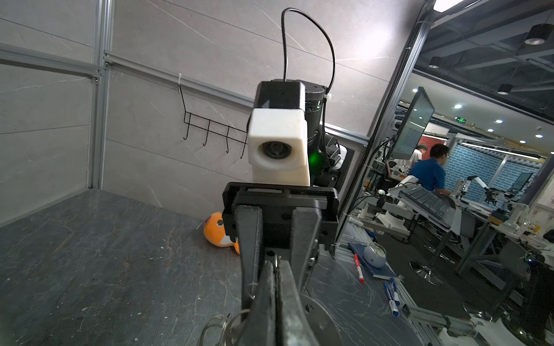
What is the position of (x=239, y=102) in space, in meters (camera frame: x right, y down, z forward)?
(-0.134, -0.208, 0.706)

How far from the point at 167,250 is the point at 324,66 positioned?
77.9cm

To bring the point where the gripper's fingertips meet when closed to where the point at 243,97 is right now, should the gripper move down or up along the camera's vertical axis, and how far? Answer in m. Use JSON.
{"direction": "up", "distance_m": 0.276}

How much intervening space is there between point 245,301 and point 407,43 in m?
0.861

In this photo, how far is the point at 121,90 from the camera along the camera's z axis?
0.726m

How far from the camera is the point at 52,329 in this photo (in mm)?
366

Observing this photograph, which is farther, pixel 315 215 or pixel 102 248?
pixel 102 248

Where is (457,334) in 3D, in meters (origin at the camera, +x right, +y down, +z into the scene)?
(0.593, 0.526, 0.637)

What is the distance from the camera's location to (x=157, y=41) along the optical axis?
68.6 centimetres

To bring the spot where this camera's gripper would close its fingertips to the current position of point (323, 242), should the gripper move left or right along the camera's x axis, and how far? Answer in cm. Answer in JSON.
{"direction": "right", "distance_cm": 4.5}

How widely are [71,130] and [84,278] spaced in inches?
18.94

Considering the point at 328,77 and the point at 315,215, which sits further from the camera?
the point at 328,77

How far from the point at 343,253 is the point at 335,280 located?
0.186m

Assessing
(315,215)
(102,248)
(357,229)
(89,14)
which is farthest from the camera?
(357,229)

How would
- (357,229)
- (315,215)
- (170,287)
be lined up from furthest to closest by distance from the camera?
(357,229) > (170,287) > (315,215)

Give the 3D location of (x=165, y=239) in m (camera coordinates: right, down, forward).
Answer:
(-0.368, 0.235, 0.641)

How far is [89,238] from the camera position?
559mm

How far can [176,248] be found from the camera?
61.9 cm

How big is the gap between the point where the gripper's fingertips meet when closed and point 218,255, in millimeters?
632

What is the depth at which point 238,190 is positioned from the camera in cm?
17.2

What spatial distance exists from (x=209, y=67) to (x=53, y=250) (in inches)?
26.06

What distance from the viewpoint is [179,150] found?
78.5cm

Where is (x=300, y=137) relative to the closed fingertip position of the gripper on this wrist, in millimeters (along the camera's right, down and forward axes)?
(16, -66, 26)

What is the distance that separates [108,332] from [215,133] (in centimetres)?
57.7

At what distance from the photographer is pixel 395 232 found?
47.47 inches

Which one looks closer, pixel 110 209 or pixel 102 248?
pixel 102 248
